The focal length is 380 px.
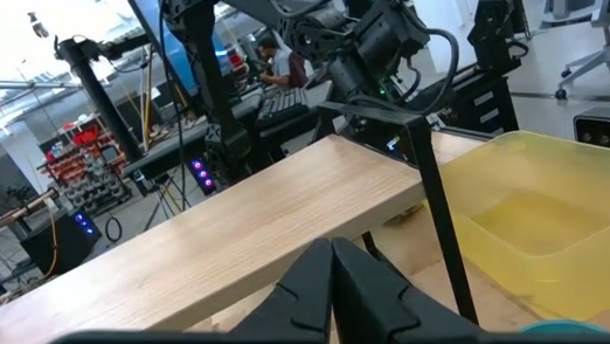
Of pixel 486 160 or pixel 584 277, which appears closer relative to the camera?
pixel 584 277

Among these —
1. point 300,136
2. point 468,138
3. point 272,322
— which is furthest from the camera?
point 300,136

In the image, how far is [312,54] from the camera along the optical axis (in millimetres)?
502

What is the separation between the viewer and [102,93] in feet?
3.56

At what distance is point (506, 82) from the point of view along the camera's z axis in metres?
0.82

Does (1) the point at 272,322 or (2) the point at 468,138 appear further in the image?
(2) the point at 468,138

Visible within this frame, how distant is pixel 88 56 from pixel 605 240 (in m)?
1.21

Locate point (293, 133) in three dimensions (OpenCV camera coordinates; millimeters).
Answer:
(-33, -109, 1102)

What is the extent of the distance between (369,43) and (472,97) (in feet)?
1.42

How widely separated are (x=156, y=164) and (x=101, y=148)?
3.57 m

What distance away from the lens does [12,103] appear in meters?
3.86

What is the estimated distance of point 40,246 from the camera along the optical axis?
3.58 metres

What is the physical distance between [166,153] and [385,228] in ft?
2.82

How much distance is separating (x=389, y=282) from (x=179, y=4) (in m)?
0.62

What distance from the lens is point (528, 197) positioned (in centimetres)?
39.0

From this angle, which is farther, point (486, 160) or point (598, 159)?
point (486, 160)

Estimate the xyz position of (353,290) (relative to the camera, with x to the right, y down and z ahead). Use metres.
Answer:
(0.010, 0.025, 0.078)

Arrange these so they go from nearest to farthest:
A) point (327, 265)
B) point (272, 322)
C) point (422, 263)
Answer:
point (272, 322), point (327, 265), point (422, 263)

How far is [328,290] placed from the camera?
0.07 meters

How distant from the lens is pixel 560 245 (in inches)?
12.72

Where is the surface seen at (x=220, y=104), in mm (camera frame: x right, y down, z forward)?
(-152, -120, 679)

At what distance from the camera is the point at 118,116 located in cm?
111.3

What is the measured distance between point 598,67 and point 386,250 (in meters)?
3.04
